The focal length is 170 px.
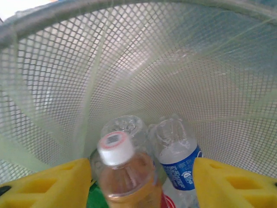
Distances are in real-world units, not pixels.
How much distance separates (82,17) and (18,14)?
2.7 centimetres

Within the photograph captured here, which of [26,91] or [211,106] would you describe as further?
[211,106]

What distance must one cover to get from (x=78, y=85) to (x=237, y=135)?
0.17m

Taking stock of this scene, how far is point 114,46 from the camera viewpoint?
112 millimetres

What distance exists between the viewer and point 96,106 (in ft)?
0.54

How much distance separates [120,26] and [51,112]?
0.239ft

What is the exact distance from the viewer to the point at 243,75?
135 mm

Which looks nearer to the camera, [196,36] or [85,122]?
[196,36]

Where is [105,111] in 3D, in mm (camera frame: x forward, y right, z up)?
(185, -36, -9)

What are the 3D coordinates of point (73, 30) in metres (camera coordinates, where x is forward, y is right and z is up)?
(0.088, -0.034, 0.038)

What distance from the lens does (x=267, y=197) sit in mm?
57

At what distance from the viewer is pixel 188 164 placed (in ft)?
0.67

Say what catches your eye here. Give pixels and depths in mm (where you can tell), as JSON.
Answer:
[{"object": "amber bottle", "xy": [128, 173]}, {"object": "blue-labelled bottle", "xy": [179, 160], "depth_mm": 207}, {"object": "bin", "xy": [173, 65], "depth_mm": 145}]

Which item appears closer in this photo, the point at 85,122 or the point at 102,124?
the point at 85,122

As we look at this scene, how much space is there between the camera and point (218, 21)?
0.11 metres

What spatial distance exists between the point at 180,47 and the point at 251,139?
0.13 metres

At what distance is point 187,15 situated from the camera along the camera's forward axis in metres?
0.10

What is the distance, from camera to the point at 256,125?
16.4 cm
